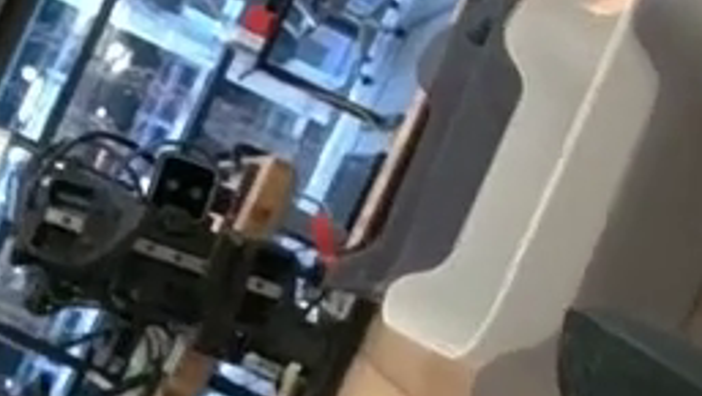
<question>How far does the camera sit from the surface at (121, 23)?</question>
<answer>Roughly 410 cm from the viewpoint.</answer>
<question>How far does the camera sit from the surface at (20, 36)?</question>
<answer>Estimated at 401 cm.</answer>
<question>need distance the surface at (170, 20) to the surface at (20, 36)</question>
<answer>It comes to 71 cm.</answer>
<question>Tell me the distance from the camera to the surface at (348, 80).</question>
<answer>419 cm.</answer>
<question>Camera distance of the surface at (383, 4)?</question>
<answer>Around 422 cm.</answer>
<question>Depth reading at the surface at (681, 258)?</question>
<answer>I'd say 38 cm.</answer>
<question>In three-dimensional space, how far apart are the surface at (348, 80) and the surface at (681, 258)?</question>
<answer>I'd say 386 cm.</answer>
